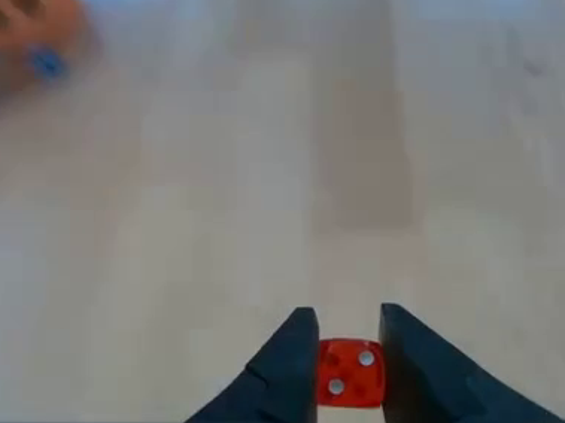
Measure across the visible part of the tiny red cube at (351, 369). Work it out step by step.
True span ≈ 1.3 cm
Edges: (351, 338), (351, 407)
Span in pixels = 407 - 338 = 69 px
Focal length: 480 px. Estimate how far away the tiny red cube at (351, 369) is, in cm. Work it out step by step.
Distance = focal length * true span / span in pixels = 480 * 1.3 / 69 = 9.0 cm
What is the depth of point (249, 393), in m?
0.067
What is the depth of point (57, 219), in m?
0.261
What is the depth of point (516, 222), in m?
0.228
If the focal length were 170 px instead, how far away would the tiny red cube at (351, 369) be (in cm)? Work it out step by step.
Distance = focal length * true span / span in pixels = 170 * 1.3 / 69 = 3.2 cm
